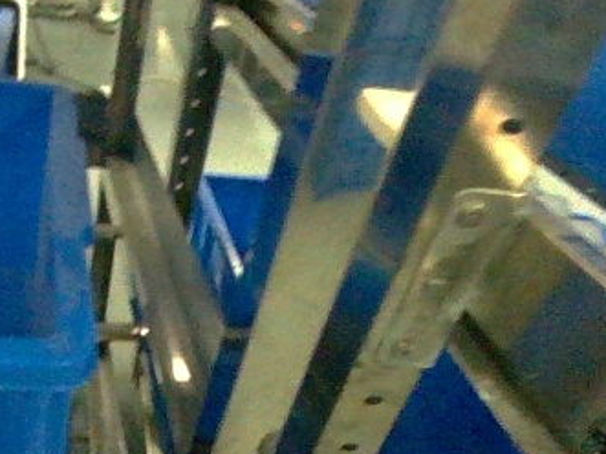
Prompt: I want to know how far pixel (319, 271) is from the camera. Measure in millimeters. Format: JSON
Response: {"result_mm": 335}

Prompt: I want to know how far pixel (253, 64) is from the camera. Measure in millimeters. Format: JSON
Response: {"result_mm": 773}

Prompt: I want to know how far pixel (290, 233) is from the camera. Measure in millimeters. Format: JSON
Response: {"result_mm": 319}

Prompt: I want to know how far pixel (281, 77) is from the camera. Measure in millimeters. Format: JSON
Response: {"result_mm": 695}

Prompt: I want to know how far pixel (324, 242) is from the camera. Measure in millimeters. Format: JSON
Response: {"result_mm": 326}

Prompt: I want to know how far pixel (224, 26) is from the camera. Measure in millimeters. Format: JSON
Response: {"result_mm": 885}

